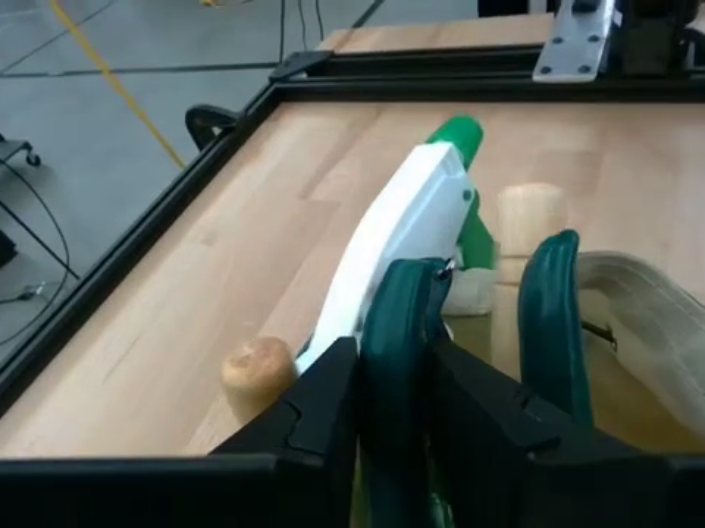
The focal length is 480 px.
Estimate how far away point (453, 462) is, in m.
0.083
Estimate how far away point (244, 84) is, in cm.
280.1
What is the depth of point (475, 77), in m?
0.452
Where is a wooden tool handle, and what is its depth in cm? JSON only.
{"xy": [259, 373], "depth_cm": 9.5}
